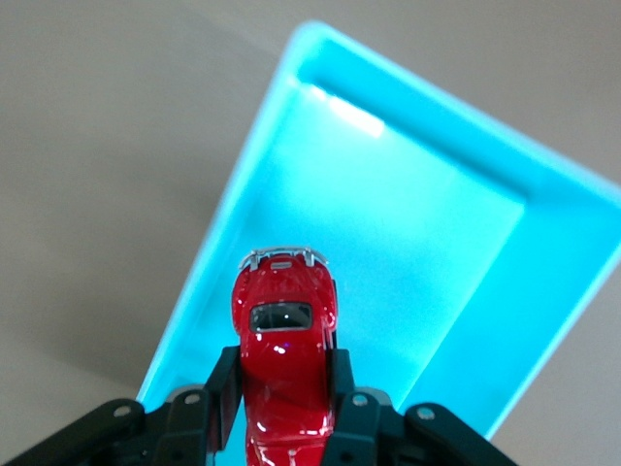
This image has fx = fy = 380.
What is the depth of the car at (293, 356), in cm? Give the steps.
Actual size: about 3.4 cm
Edge pixels: (241, 356), (329, 356)
Size in pixels = 329 - 241 = 88 px
Distance = focal length * actual size / size in pixels = 380 * 3.4 / 88 = 14.7 cm
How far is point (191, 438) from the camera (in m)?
0.094
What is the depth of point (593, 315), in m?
0.368
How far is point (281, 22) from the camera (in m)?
0.294
